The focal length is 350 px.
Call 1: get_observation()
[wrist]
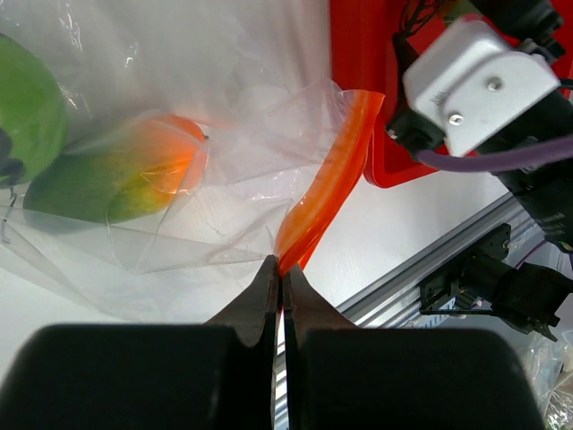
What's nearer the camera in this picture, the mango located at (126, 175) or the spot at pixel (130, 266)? mango located at (126, 175)
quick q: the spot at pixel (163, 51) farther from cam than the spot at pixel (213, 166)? No.
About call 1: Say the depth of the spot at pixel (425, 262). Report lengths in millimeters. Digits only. 505
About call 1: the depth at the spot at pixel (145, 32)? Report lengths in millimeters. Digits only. 240
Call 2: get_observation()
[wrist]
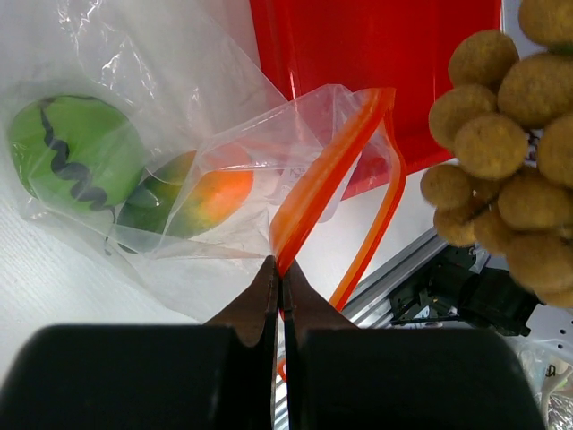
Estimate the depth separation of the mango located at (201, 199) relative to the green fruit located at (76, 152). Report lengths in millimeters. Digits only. 49
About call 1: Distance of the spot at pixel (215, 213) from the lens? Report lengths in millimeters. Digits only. 325
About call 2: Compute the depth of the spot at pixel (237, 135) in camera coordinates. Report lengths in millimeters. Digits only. 310
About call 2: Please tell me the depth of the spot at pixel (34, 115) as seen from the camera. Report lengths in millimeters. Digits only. 241
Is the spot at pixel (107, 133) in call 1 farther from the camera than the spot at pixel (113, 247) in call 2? No.
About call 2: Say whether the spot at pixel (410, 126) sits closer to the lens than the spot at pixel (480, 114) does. No.
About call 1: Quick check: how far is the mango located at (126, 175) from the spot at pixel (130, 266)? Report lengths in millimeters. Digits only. 89
